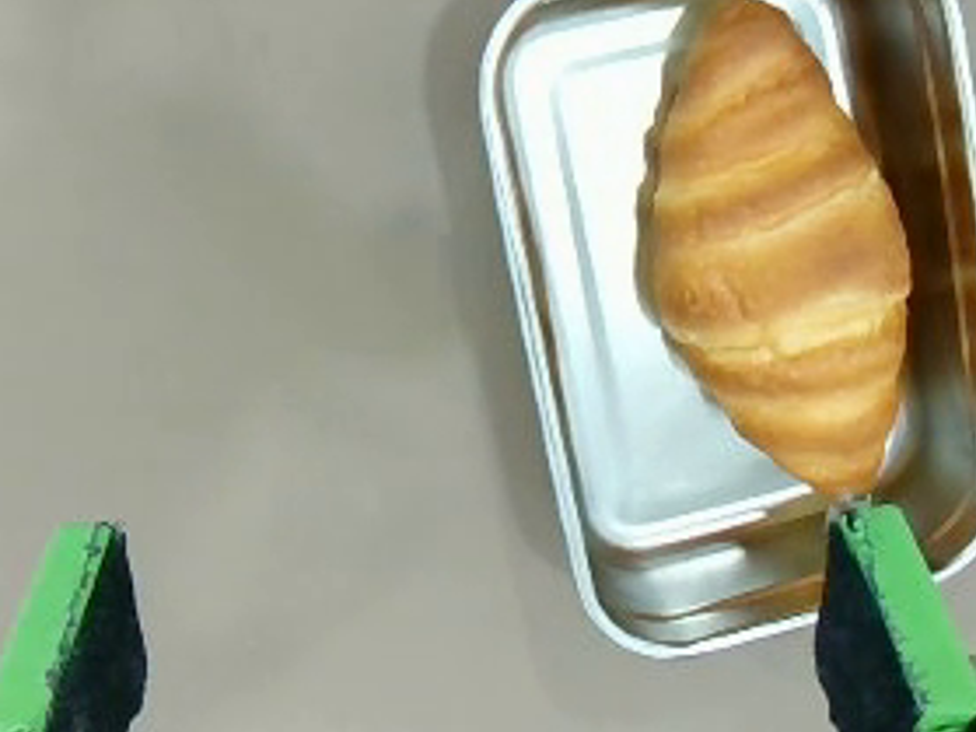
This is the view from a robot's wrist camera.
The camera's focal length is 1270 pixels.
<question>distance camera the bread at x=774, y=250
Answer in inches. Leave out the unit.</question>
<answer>12.6</answer>
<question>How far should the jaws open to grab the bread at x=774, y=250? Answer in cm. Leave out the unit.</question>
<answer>6.8</answer>
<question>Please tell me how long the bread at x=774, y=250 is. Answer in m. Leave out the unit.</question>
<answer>0.124</answer>
